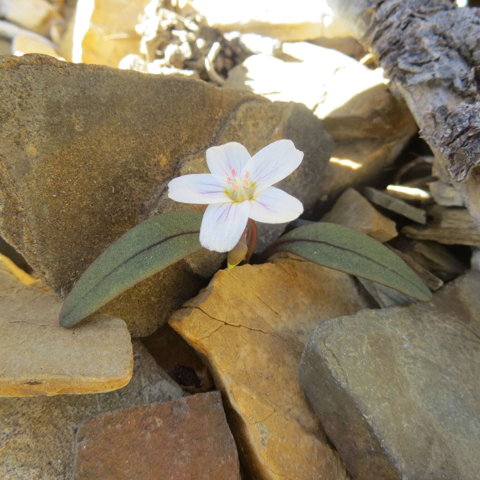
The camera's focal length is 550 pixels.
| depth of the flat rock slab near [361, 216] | 0.10 m |
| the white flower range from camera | 0.07 m |
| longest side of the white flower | 0.02 m |
